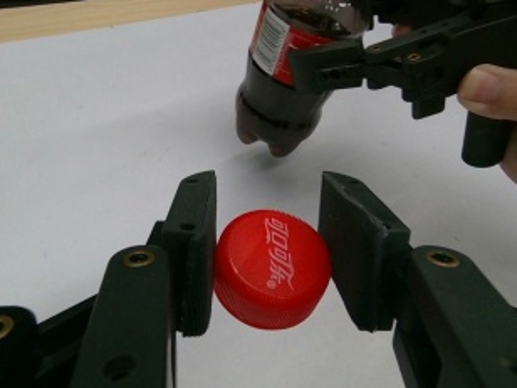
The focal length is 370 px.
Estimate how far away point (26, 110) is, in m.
0.28
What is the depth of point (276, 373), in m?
0.21
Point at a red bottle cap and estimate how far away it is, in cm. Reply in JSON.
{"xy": [272, 269], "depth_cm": 8.7}
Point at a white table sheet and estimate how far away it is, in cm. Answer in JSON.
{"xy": [14, 167], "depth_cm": 25.2}
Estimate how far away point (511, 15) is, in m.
0.16
